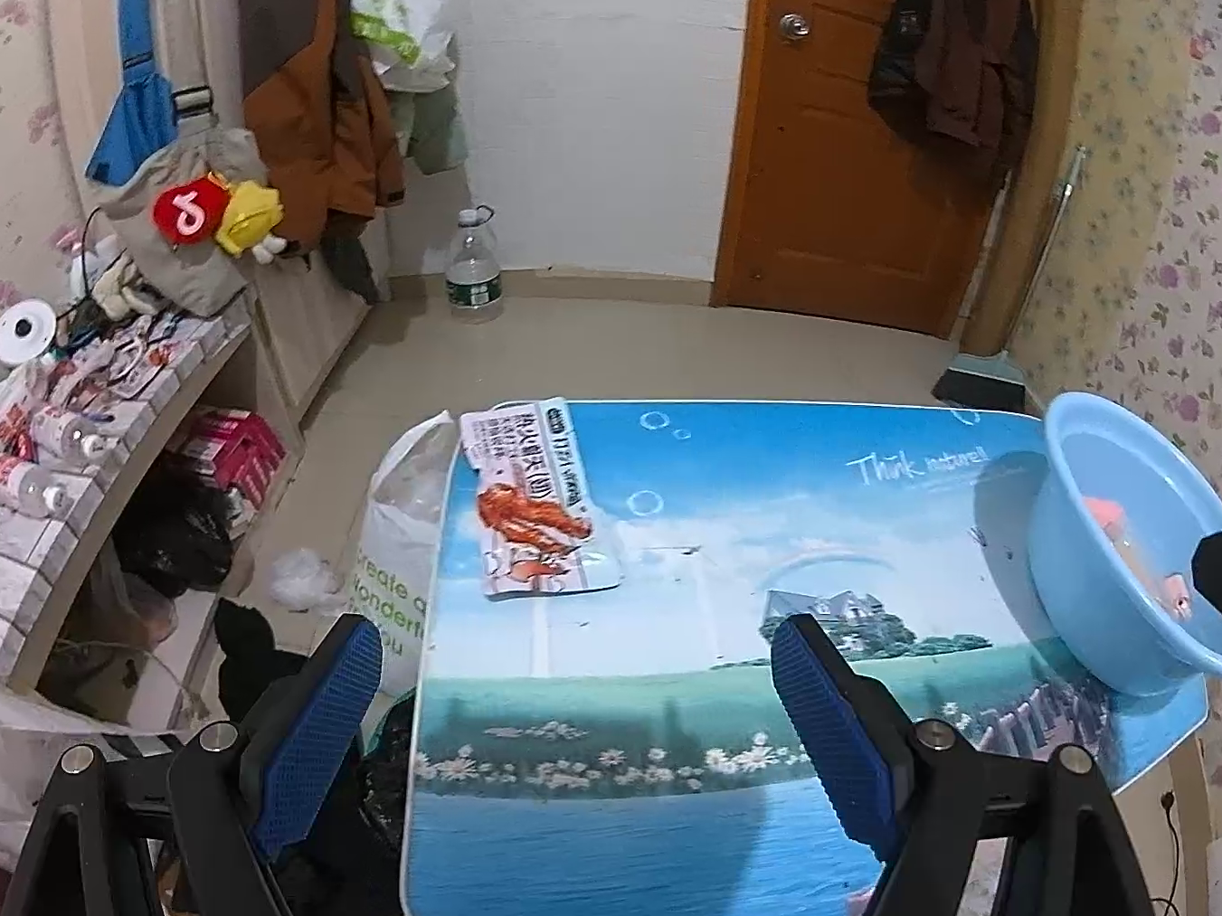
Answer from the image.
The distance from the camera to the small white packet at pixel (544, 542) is 296 mm.
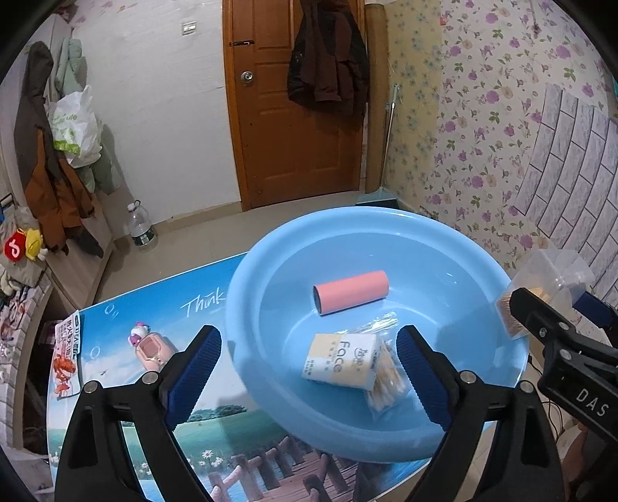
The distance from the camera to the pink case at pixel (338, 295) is 252 mm.
